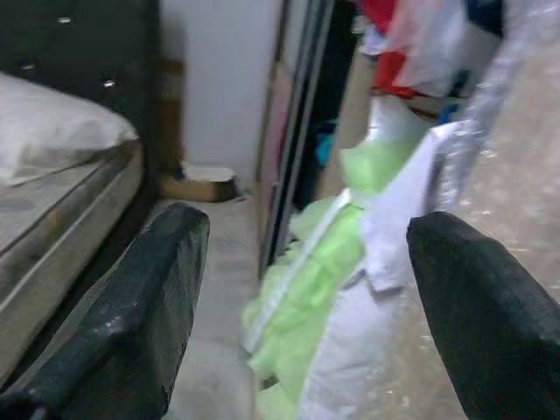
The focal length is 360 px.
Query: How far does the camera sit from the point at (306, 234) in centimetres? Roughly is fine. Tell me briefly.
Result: Close to 71cm.
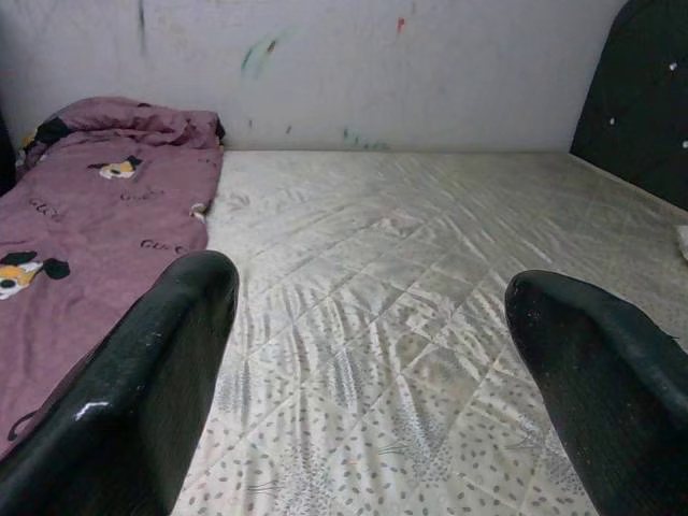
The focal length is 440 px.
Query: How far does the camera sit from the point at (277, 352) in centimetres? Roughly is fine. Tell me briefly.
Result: Close to 60cm.
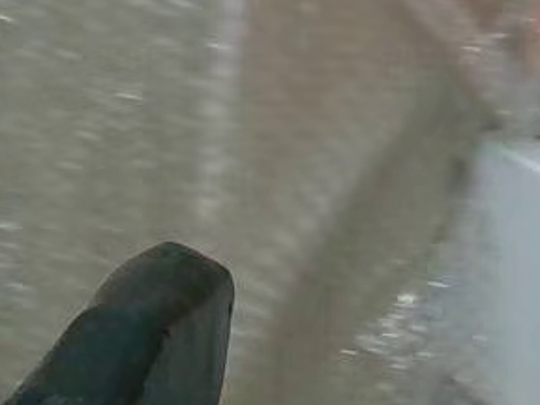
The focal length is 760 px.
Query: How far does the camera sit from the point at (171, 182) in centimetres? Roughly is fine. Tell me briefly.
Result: Close to 24cm.
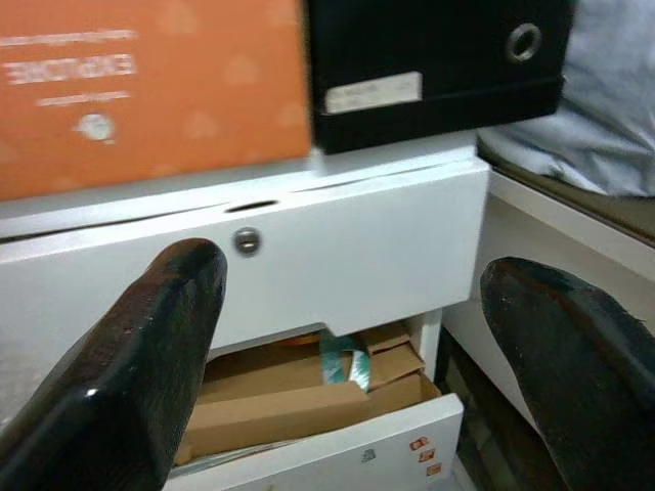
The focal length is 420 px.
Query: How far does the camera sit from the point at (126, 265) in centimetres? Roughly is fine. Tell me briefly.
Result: Close to 29cm.
